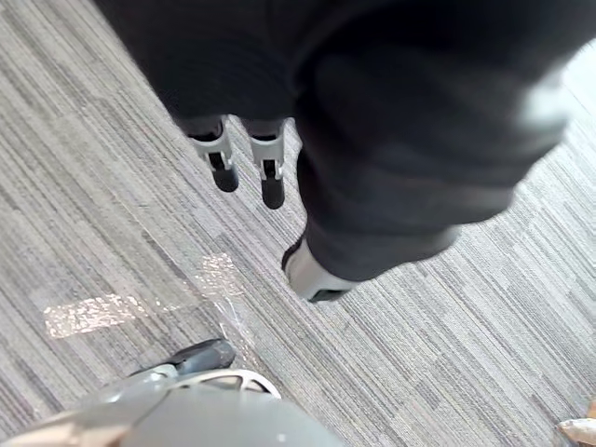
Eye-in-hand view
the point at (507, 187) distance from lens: 0.060 metres
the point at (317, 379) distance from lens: 0.563 metres
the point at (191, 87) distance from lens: 0.068 metres
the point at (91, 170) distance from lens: 0.526 metres
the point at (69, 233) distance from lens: 0.496 metres
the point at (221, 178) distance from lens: 0.233 metres
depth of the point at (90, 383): 0.459 metres
